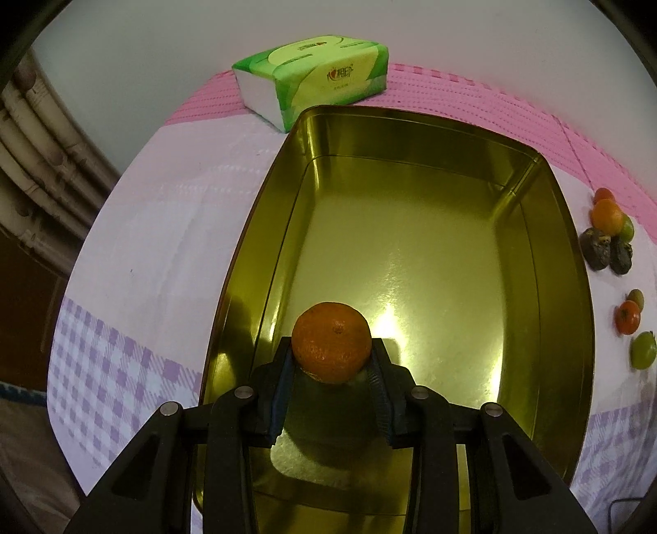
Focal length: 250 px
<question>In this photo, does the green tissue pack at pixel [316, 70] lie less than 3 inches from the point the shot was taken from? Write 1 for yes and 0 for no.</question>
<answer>0</answer>
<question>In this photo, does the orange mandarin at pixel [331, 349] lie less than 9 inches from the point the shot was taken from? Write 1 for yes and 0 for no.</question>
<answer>1</answer>
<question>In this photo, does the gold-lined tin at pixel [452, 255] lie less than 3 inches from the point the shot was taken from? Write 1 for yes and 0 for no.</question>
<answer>0</answer>
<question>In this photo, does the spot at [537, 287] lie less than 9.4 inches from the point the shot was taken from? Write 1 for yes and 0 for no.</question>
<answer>1</answer>
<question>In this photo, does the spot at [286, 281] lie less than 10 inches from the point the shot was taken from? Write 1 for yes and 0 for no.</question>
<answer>1</answer>
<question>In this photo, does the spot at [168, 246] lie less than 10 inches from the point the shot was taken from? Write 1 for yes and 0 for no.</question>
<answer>1</answer>
